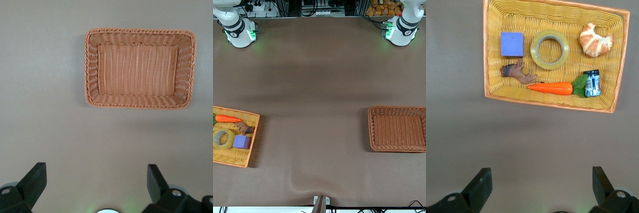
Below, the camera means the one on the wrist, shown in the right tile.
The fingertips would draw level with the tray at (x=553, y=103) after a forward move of 36 cm.
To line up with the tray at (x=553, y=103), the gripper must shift right.
